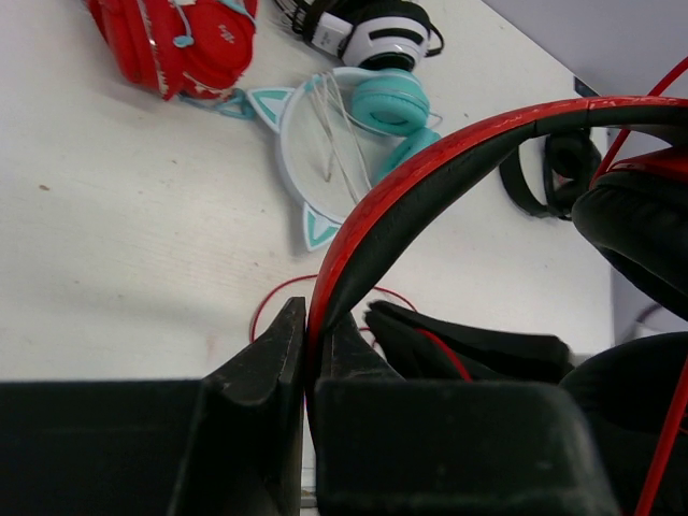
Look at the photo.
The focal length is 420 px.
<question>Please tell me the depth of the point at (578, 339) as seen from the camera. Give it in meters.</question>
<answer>The point at (578, 339) sits about 0.685 m away.</answer>
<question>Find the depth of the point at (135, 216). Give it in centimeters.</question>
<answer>Estimated at 36.9 cm.</answer>
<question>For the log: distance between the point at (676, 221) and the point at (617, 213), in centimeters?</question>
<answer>Close to 1.5 cm.</answer>
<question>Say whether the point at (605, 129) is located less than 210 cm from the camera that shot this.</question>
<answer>Yes.</answer>
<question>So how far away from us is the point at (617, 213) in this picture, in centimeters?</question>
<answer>12.9 cm or so.</answer>
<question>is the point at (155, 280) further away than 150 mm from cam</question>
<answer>Yes.</answer>
